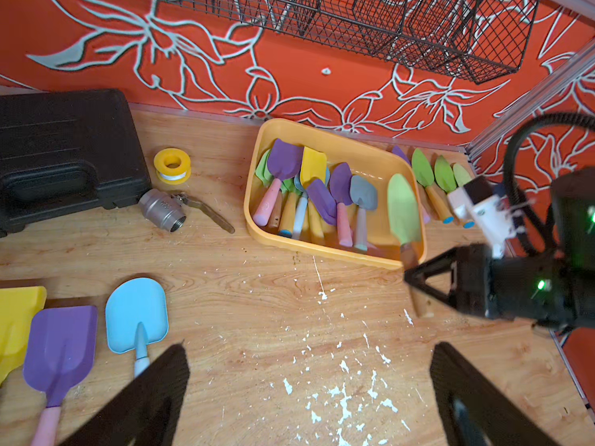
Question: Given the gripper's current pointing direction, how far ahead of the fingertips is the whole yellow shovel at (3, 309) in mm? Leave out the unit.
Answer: 174

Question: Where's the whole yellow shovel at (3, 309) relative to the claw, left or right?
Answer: left

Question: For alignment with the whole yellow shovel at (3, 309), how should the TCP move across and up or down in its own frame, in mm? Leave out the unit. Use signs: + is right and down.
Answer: [-369, 166]

